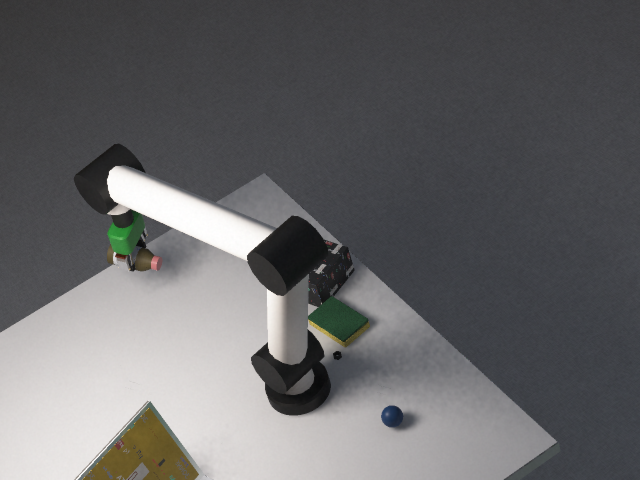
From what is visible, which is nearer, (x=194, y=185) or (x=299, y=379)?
(x=299, y=379)

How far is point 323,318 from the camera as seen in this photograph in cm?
330.4

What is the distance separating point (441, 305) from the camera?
4335mm

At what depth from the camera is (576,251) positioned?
4.368 metres

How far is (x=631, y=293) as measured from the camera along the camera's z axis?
421.6 cm

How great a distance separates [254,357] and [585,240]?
1555 mm

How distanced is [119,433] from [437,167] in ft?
6.535

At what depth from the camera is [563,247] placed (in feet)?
14.400

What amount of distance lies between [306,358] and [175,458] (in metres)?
0.316

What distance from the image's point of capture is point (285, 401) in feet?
10.338

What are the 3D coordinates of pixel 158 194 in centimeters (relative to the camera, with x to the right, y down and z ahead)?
(-30.6, -8.6, 303.2)

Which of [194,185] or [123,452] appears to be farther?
[194,185]

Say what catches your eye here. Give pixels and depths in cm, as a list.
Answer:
- ball (392,416): 306.1 cm

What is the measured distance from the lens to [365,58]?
204.17 inches

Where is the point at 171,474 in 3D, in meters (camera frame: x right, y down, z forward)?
(-0.283, 0.446, 3.044)

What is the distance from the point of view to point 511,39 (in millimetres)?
5089

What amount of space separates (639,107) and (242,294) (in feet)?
5.819

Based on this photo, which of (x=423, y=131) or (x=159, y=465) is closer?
(x=159, y=465)
